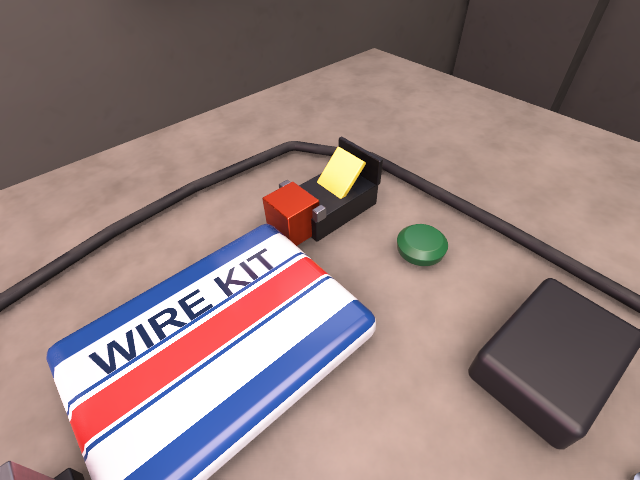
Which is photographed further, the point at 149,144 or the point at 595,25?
the point at 595,25

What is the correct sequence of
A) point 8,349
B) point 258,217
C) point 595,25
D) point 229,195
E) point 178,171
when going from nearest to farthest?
1. point 8,349
2. point 258,217
3. point 229,195
4. point 178,171
5. point 595,25

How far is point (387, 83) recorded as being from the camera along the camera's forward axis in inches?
30.65

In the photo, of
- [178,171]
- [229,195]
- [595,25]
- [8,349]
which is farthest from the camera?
[595,25]

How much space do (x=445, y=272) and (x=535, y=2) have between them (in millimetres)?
1198

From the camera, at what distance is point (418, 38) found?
50.13 inches

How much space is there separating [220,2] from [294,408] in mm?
817

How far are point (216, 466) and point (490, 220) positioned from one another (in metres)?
0.399

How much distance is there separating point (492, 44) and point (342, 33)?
0.630 meters

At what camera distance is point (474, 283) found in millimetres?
420

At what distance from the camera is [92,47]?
2.238 feet

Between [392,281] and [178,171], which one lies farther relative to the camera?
[178,171]

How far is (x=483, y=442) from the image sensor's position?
0.308m

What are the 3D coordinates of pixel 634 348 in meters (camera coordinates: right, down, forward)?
(0.266, 0.092, 0.315)

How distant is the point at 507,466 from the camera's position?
0.296m

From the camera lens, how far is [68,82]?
2.253 ft

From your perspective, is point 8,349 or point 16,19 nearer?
point 8,349

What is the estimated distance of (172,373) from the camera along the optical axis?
0.320 metres

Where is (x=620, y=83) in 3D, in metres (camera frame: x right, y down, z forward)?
(0.957, -0.499, 1.186)

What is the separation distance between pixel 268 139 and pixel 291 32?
0.459 meters

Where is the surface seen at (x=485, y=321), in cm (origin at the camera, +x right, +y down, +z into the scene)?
(17.2, 8.4, 38.6)

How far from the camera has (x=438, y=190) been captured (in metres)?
0.509

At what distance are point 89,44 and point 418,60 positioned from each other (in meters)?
1.058
